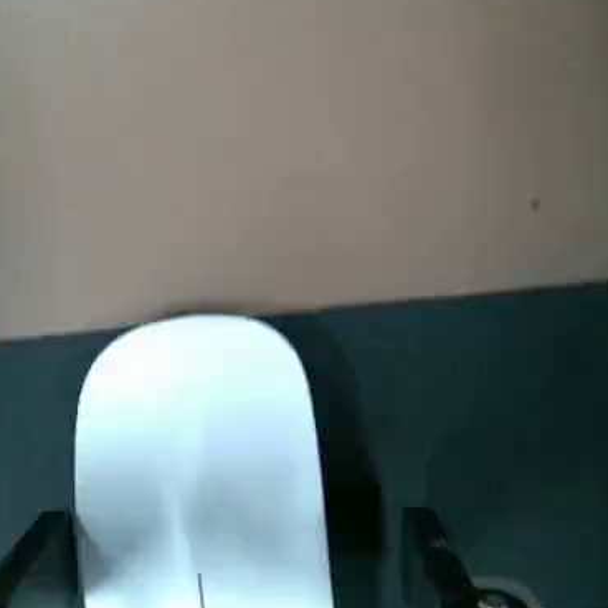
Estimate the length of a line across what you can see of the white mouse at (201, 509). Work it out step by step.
Physical size ≈ 5.6 cm
Edges: (77, 521), (324, 498)
Size in pixels = √((324 - 77)² + (521 - 498)²) = 248 px
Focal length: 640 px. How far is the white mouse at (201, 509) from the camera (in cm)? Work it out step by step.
Distance from the camera = focal length · physical size / size in pixels = 640 · 5.6 / 248 = 14.5 cm
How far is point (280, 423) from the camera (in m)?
0.14
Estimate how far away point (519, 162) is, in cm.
16.0
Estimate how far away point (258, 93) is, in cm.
16.6
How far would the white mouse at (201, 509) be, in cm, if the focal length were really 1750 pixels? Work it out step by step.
Distance from the camera = focal length · physical size / size in pixels = 1750 · 5.6 / 248 = 39.5 cm
